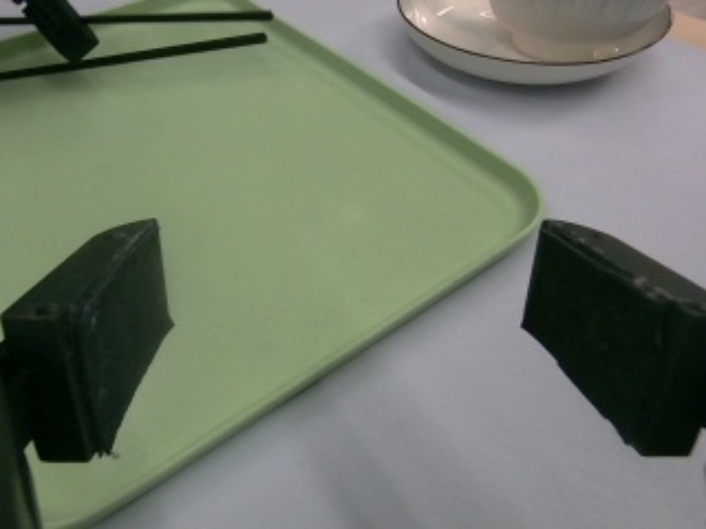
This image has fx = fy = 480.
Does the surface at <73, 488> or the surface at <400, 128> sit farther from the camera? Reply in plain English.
Checking the surface at <73, 488> against the surface at <400, 128>, the farther from the camera turns out to be the surface at <400, 128>.
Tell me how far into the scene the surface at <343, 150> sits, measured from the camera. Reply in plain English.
The distance from the camera to the surface at <343, 150> is 27.8 cm.
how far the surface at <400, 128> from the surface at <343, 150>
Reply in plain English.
Going straight from the surface at <400, 128> to the surface at <343, 150> covers 4.0 cm.
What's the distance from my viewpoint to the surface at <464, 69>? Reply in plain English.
The picture puts the surface at <464, 69> at a depth of 31.8 cm.
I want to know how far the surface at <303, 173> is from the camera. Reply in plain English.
From where the picture was taken, the surface at <303, 173> is about 26.5 cm away.
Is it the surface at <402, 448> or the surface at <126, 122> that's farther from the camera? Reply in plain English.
In terms of distance to the camera, between the surface at <402, 448> and the surface at <126, 122> the larger belongs to the surface at <126, 122>.
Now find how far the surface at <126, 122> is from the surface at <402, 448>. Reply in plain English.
The real-world distance between the surface at <402, 448> and the surface at <126, 122> is approximately 25.9 cm.
